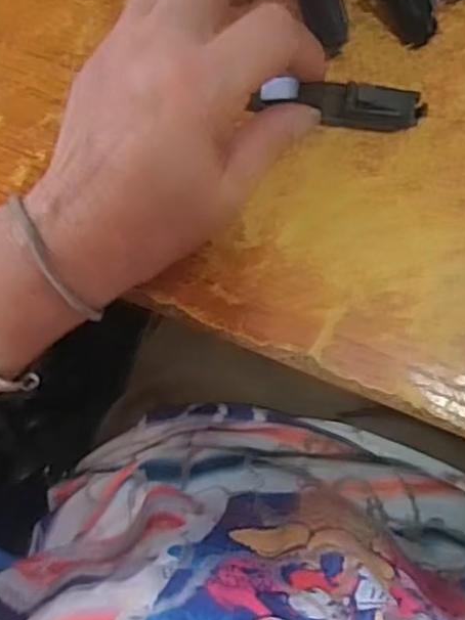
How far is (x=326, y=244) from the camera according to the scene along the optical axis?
296 mm

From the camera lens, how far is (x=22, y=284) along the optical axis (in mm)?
246

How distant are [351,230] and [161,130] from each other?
106 mm

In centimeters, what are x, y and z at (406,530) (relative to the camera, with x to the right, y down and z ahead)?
(9.2, 11.5, 36.2)

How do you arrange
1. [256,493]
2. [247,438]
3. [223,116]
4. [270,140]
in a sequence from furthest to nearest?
1. [247,438]
2. [256,493]
3. [270,140]
4. [223,116]

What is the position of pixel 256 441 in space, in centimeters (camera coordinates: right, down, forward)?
(1.5, 8.0, 42.1)

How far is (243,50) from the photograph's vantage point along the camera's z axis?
230 millimetres

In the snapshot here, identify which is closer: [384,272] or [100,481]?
[384,272]

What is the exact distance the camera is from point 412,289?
291mm

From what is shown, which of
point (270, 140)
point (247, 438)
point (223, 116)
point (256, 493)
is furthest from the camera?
point (247, 438)

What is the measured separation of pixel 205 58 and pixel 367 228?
110 mm

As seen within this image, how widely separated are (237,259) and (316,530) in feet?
0.41

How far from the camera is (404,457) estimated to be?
42.9cm

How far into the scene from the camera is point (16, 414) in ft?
2.20

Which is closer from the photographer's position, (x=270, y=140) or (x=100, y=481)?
(x=270, y=140)

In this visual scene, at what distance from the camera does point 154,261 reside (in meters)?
0.26

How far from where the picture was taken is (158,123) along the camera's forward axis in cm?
22.9

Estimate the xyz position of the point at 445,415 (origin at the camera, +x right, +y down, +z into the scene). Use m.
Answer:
(0.090, 0.044, 0.286)

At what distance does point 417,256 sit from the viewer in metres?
0.29

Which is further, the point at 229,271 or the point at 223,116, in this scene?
the point at 229,271

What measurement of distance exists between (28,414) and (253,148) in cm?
48.9

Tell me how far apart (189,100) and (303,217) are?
9.0cm

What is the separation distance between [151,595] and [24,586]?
0.333 ft
